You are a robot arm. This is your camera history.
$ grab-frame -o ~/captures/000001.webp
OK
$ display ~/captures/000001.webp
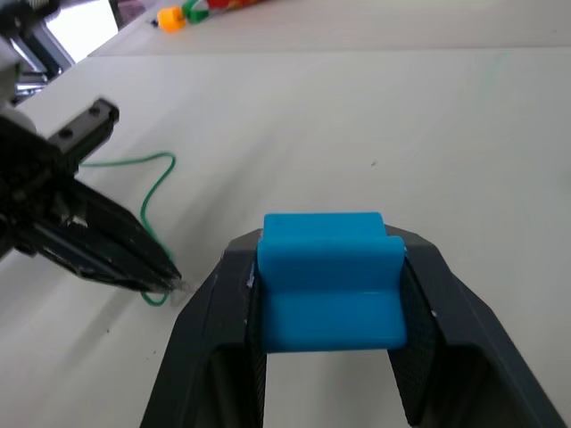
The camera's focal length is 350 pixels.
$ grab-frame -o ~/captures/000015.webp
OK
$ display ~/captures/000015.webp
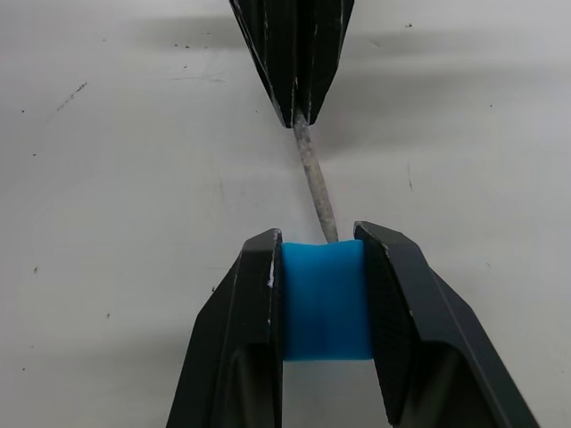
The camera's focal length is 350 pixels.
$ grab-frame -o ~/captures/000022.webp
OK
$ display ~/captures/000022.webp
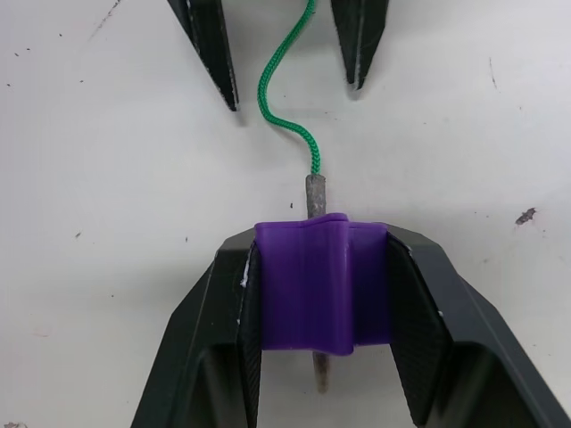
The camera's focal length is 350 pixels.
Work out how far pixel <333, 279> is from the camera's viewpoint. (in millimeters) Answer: 74 millimeters
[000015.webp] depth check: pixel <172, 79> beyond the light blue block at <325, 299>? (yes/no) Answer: yes
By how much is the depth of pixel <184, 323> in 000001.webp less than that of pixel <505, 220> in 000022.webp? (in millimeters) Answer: 41 millimeters
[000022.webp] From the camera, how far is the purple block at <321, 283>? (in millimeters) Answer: 76 millimeters
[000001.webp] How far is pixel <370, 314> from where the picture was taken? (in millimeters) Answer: 71 millimeters
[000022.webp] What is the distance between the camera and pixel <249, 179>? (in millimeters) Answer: 107 millimeters
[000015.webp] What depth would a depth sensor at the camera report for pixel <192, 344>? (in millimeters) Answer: 62 millimeters
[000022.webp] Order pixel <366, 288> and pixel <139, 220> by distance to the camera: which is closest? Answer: pixel <366, 288>
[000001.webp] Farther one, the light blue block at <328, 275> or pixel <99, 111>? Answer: pixel <99, 111>
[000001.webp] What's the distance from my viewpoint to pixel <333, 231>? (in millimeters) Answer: 81 millimeters
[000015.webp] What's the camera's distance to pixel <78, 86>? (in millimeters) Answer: 136 millimeters
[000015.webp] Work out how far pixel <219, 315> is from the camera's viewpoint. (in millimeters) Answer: 66 millimeters
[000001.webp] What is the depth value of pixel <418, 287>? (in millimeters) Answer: 65 millimeters
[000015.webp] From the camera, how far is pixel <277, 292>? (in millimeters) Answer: 71 millimeters
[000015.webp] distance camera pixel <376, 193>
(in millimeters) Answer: 123 millimeters
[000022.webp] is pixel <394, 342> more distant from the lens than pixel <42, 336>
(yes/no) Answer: no
